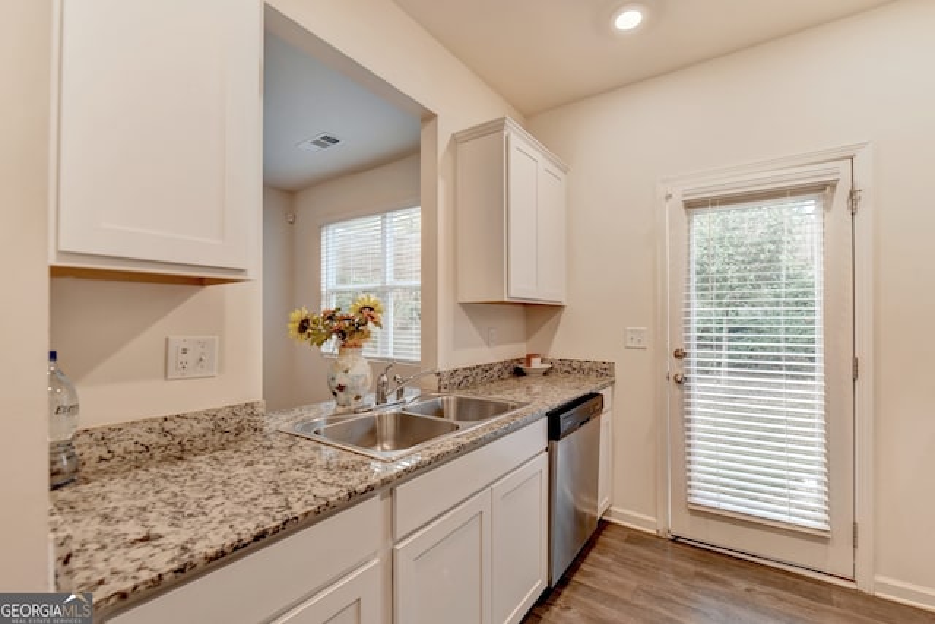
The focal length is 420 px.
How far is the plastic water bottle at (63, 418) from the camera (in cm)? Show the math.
Edges: (55, 350), (54, 488)
Physical size ≈ 31.5 cm
Size in the image = √((55 − 54)² + (488 − 350)²) = 138 px
Distance from the camera = focal length × physical size ÷ size in the image = 420 × 31.5 ÷ 138 = 95.9 cm
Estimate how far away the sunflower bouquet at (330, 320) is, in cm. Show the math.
Edges: (289, 332), (383, 311)
Physical size ≈ 40.6 cm
Size in the image = √((383 − 289)² + (332 − 311)²) = 96 px
Distance from the camera = focal length × physical size ÷ size in the image = 420 × 40.6 ÷ 96 = 177.6 cm
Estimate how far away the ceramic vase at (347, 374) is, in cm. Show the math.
Edges: (350, 347), (350, 409)
Physical size ≈ 26.0 cm
Size in the image = 409 − 347 = 62 px
Distance from the camera = focal length × physical size ÷ size in the image = 420 × 26.0 ÷ 62 = 176.1 cm
